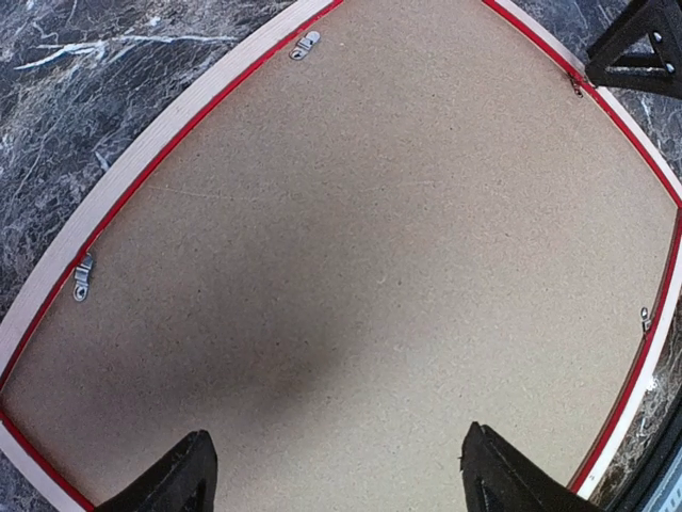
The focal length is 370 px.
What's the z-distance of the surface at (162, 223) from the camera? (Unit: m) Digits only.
0.164

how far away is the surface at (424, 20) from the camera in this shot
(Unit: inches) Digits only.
7.9

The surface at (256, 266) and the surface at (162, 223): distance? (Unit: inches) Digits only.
2.0

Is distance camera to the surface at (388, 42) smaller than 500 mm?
Yes

